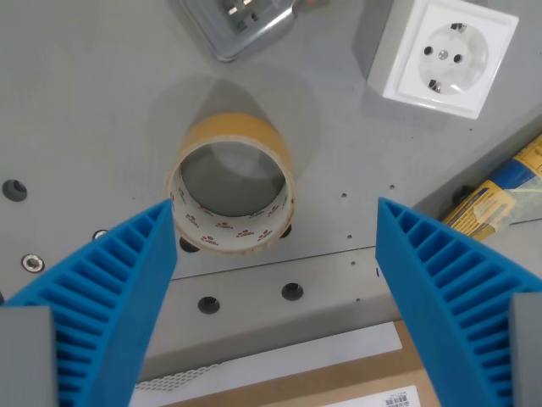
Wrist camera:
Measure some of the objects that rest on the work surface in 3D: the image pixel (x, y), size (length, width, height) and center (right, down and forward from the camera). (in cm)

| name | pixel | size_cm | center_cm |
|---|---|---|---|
| brown tape roll | [204, 229] | [8.6, 8.2, 5.2] | [-2.6, -1.6, 35.1] |

